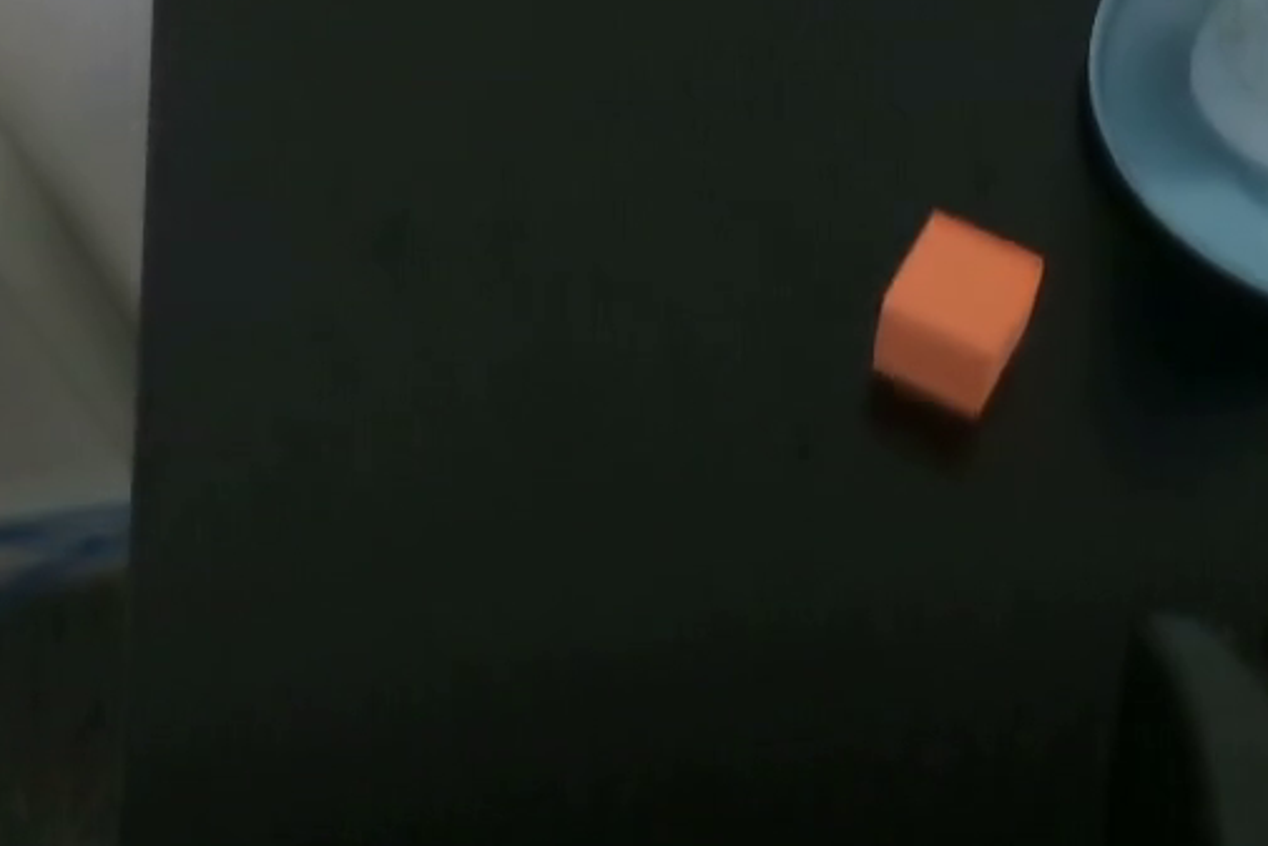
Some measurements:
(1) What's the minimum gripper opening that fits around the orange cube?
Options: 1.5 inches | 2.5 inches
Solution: 1.5 inches
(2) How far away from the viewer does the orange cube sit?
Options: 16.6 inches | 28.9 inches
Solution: 16.6 inches
